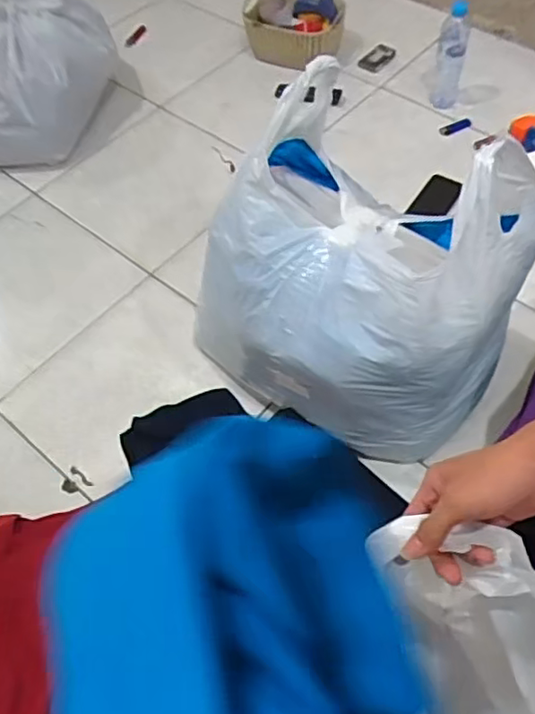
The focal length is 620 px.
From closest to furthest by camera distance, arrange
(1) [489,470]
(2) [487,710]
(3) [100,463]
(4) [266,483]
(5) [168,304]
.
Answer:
(4) [266,483], (1) [489,470], (2) [487,710], (3) [100,463], (5) [168,304]

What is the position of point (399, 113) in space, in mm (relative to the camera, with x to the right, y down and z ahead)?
(303, -558, 1438)

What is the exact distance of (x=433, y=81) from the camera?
151.0 cm

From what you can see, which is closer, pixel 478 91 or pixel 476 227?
pixel 476 227

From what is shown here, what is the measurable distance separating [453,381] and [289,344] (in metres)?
0.232

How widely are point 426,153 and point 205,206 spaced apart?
0.503 meters

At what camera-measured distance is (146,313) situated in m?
1.192

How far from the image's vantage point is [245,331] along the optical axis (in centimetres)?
88.9

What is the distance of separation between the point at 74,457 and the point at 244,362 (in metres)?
0.326

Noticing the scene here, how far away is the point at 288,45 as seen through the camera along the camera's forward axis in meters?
1.475

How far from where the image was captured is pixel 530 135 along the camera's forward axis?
4.347ft

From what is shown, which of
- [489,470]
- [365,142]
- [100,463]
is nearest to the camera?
[489,470]

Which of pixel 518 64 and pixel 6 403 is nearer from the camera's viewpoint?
pixel 6 403

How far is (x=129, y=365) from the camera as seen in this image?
1123mm

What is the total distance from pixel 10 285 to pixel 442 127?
3.246ft

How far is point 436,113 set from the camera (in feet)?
4.738

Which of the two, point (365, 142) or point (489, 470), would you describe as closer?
point (489, 470)

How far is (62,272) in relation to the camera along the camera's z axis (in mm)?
1248

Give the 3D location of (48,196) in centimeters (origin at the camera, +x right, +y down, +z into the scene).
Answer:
(-46.6, -34.1, 135.6)

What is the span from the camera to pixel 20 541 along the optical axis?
0.871 meters

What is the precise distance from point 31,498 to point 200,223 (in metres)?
0.629

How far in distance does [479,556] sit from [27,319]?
3.276 feet

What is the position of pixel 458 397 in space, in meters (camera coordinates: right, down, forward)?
(0.278, 0.060, 0.894)
